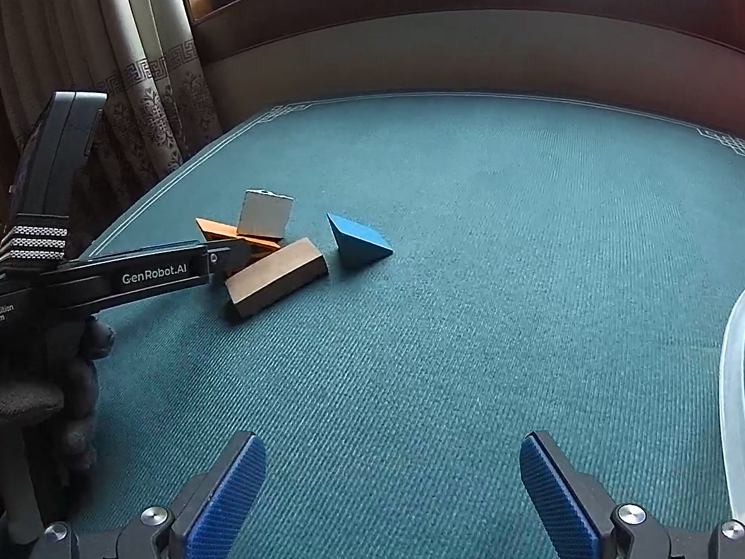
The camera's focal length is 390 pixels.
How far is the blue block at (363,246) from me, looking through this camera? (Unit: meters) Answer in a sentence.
The estimated depth of the blue block at (363,246) from the camera is 0.222 m.
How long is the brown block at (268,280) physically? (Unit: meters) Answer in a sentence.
The actual length of the brown block at (268,280) is close to 0.059 m.
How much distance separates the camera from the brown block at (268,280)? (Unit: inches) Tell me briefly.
The brown block at (268,280) sits 8.5 in from the camera.
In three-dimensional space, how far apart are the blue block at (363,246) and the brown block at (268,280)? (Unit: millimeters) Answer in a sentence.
The estimated distance from the brown block at (268,280) to the blue block at (363,246) is 59 mm.
